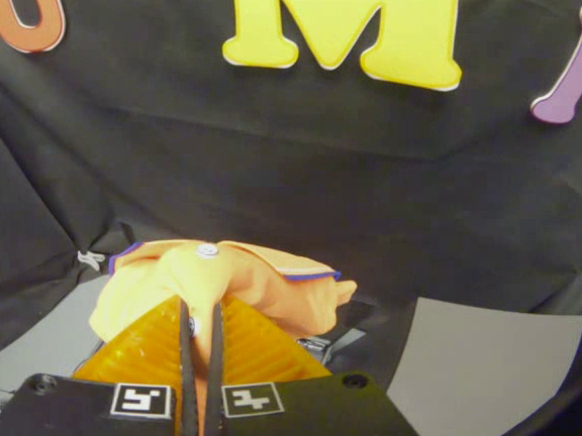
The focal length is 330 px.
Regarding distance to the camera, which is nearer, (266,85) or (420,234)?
(266,85)

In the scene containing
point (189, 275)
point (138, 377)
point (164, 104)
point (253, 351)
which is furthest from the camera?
point (164, 104)

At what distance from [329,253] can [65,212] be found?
0.963m

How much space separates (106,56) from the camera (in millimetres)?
461

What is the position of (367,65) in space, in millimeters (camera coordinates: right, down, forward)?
(124, -241, 412)

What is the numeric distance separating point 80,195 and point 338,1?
42.11 inches

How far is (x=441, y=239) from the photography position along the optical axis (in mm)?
710

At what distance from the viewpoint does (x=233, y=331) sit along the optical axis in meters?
0.113

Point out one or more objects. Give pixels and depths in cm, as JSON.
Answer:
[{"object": "orange garment", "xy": [221, 284], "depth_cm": 14.2}]

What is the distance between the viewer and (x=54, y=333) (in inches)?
40.59

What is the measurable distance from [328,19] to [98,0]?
38.6cm

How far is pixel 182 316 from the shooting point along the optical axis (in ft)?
0.387

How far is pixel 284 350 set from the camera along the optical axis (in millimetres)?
104

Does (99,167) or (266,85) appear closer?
(266,85)

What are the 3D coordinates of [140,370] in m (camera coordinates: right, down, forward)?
(-0.040, 0.055, 0.080)

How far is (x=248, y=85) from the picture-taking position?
0.490 m

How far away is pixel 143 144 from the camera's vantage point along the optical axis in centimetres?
66.2

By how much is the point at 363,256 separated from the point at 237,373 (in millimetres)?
752
